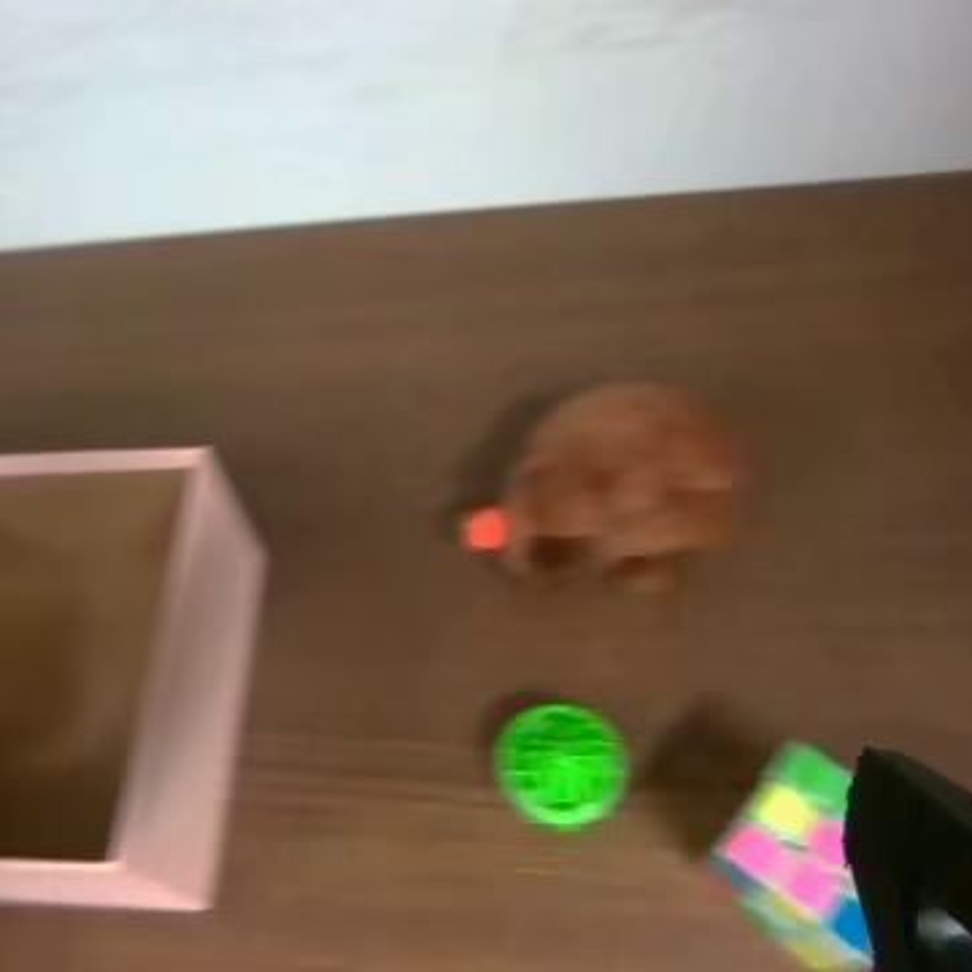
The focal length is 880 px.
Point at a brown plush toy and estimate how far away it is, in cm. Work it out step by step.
Position in the image: (622, 481)
Edge pixels: (512, 472), (732, 497)
Size in the image = sqrt((732 - 512)**2 + (497 - 472)**2) = 221 px
Real size ~ 10.3 cm
Distance from the camera = focal length * real size / size in the image = 880 * 10.3 / 221 = 41.0 cm
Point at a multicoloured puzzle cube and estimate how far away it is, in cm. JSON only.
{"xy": [778, 859], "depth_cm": 32.1}
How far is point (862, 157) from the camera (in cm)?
60.7
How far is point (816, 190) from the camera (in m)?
0.596
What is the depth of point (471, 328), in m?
0.570
